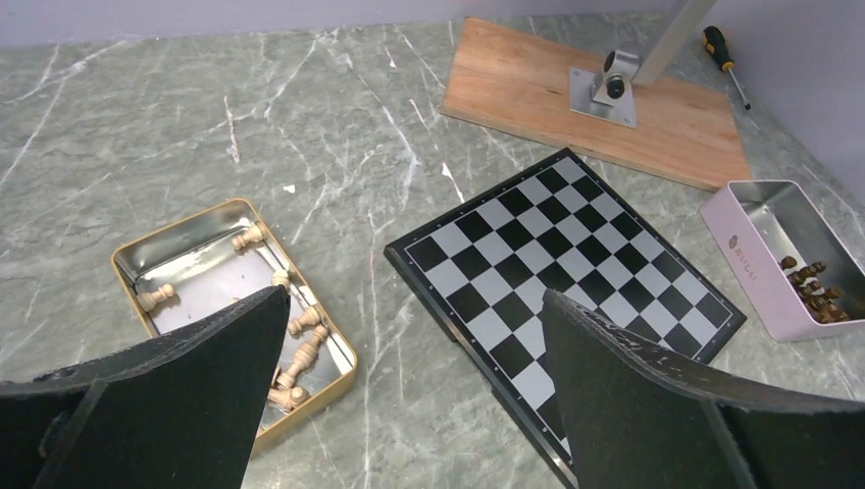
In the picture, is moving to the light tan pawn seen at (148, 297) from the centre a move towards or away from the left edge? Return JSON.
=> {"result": "towards"}
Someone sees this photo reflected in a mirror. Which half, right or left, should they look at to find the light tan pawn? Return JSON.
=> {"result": "right"}
